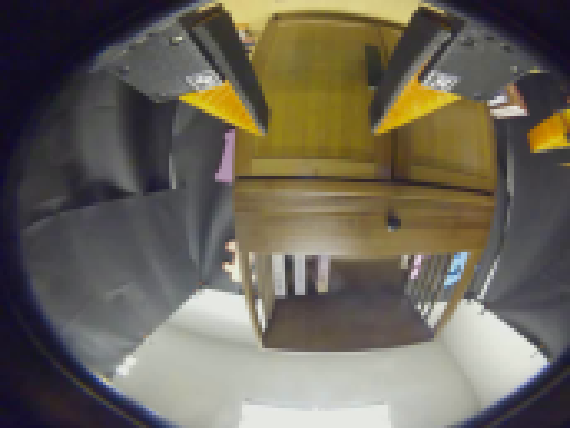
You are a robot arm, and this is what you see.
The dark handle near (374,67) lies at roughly 250 mm from the camera.
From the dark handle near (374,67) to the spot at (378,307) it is 916 mm.
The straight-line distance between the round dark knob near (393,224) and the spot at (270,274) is 479 mm.
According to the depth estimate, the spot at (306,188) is 333 mm from the camera.
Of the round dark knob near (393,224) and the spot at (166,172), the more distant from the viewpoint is the spot at (166,172).
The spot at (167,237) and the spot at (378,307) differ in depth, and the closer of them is the spot at (378,307).
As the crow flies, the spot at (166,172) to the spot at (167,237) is 374 mm.
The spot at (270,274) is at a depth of 666 mm.
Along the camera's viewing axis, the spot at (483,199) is 275 mm out.
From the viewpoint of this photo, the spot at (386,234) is 340 mm away.
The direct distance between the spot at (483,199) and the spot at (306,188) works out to 398 mm.
